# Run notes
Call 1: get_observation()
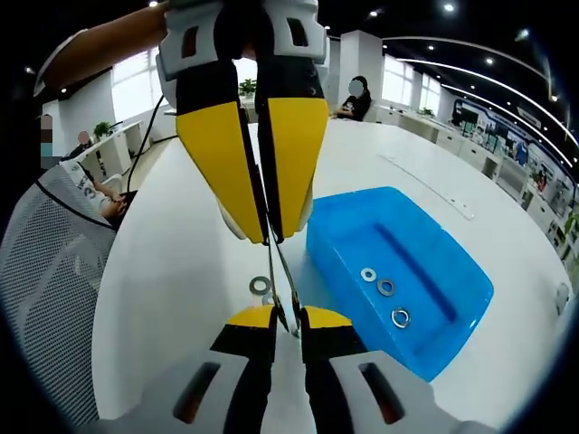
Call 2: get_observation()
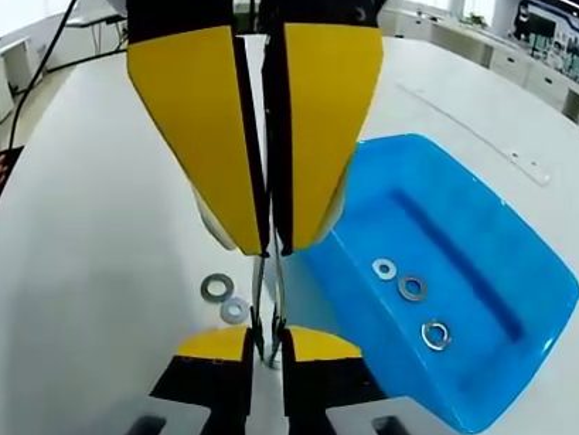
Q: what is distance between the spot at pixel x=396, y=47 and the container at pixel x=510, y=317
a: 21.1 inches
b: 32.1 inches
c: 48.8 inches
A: b
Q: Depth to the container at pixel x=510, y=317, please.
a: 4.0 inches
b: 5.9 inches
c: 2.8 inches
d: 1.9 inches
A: b
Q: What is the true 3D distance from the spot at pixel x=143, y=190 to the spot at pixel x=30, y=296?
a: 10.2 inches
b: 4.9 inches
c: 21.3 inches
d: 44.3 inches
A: b
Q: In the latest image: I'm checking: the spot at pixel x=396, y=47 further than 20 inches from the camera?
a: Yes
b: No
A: a
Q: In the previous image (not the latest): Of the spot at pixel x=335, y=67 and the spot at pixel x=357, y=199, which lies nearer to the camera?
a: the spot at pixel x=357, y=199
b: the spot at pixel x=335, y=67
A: a
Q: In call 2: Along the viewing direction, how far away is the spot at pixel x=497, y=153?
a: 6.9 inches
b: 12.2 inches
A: b
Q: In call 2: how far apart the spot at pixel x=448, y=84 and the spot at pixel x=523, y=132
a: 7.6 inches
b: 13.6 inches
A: a
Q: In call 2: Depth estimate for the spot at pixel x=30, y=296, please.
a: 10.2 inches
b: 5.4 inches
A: b
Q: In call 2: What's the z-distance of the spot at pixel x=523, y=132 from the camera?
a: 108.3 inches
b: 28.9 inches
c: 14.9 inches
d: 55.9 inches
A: c
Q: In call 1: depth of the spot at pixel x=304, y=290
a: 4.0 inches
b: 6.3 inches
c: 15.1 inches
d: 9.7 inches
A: b
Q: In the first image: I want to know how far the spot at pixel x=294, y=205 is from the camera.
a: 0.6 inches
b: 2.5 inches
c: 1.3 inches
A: b
